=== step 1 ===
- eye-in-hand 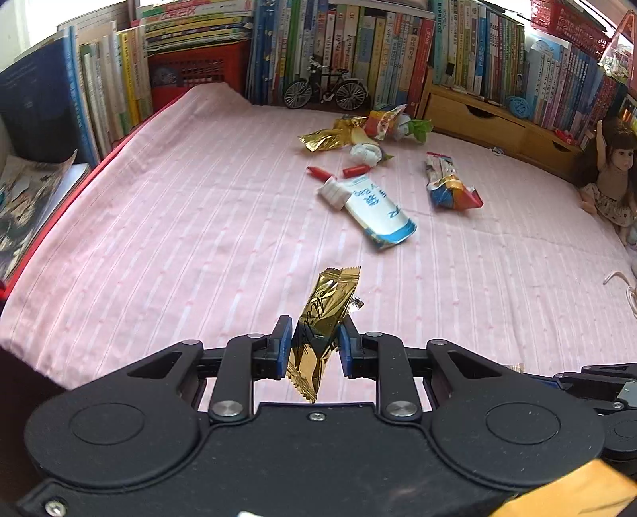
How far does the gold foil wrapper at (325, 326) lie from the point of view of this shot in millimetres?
~136 millimeters
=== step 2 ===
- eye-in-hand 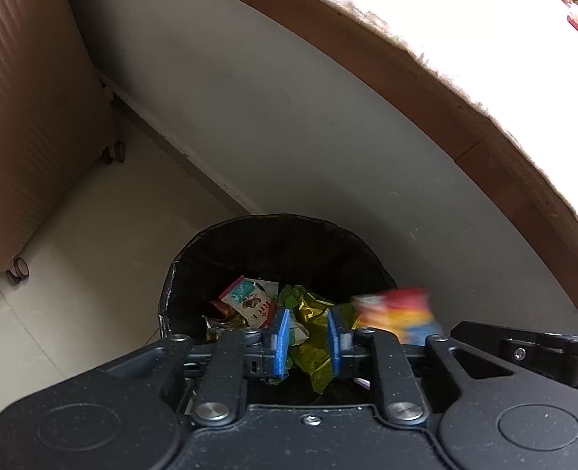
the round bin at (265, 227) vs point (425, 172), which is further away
the round bin at (265, 227)
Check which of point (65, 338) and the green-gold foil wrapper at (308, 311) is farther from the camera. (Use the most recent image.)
point (65, 338)
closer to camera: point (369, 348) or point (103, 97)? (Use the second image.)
point (369, 348)
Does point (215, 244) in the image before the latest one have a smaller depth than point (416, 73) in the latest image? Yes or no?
no
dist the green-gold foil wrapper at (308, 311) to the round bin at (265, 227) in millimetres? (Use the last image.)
~162 millimeters
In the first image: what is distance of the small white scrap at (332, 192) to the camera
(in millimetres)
~354 millimeters
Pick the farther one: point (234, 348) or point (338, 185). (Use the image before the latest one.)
point (338, 185)
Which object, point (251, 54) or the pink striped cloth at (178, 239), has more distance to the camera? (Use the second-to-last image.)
point (251, 54)
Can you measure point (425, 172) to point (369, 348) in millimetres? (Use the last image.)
~232 millimeters
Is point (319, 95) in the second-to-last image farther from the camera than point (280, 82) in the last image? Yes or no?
yes
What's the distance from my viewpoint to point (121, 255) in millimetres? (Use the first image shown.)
~290 millimeters
